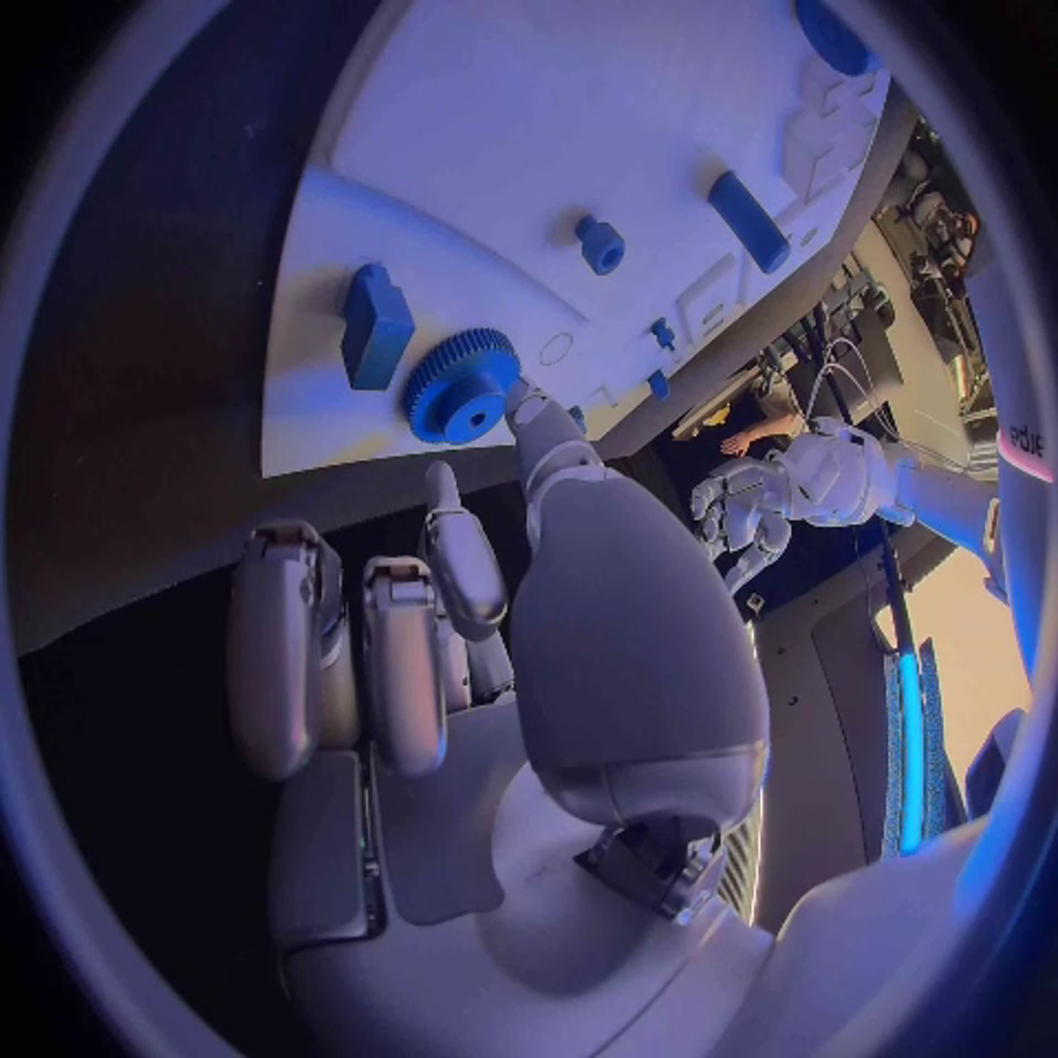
(1) Which wording, farther from or closer to, turns 'the blue block located at (375,320) is ___ the lens than the gear' into a correct statement?
Solution: closer to
(2) If the lens is focused on the gear, should I tell the photographer to turn the focus nearer or farther to sharpen the blue block located at (375,320)?
Solution: nearer
(3) Is it false that the gear is smaller than the blue block located at (375,320) in real life?
Solution: yes
